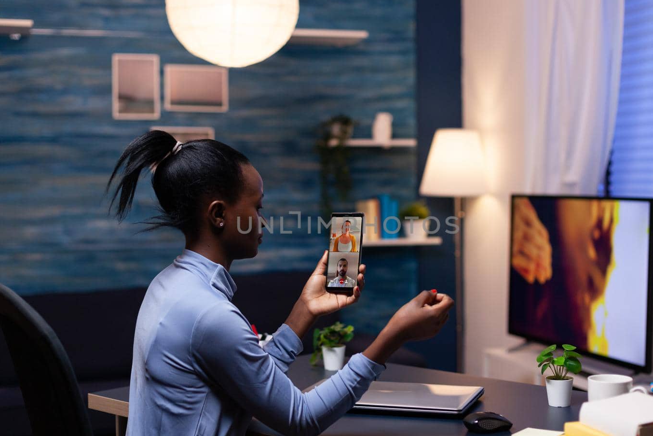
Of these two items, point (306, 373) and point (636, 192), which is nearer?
point (306, 373)

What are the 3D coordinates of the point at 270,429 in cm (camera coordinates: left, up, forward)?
(12, -44, 161)

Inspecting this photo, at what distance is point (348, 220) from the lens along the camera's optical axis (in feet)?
5.90

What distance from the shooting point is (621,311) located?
2.77 meters

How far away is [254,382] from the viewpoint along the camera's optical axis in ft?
4.65

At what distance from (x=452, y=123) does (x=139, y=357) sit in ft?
10.5

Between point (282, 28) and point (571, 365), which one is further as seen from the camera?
point (282, 28)

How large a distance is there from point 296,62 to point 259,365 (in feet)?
9.69

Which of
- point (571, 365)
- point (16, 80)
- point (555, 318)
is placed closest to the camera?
point (571, 365)

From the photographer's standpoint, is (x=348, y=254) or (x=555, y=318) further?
(x=555, y=318)

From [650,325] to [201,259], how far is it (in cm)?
176

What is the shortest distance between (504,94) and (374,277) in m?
1.21

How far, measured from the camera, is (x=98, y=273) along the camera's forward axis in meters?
3.95

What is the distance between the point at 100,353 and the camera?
356cm

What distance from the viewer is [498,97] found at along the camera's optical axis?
4.01 metres

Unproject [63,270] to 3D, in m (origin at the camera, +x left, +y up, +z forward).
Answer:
(1.31, -0.26, 3.90)

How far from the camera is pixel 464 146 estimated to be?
156 inches

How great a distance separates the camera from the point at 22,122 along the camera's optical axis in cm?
383

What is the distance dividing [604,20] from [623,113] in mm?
424

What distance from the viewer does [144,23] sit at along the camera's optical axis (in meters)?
3.96

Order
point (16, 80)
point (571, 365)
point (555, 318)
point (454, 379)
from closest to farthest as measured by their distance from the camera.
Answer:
1. point (571, 365)
2. point (454, 379)
3. point (555, 318)
4. point (16, 80)

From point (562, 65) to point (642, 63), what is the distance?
33 centimetres

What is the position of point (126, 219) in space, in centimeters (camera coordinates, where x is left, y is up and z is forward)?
(102, -1, 396)
